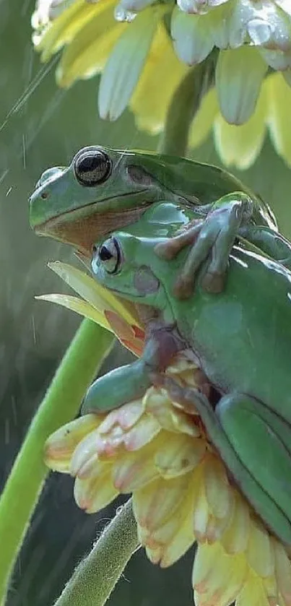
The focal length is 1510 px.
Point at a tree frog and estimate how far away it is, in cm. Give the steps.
Location: (139, 187)
Edge pixels: (37, 187), (275, 228)
Apparent size = √((275 − 37)² + (228 − 187)²) = 242 px
Real size ≈ 4.2 cm
Depth = focal length × real size / apparent size = 1510 × 4.2 / 242 = 26.2 cm
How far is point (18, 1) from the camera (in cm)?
38.0
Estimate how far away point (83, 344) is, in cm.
28.9
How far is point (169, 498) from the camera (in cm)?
24.0
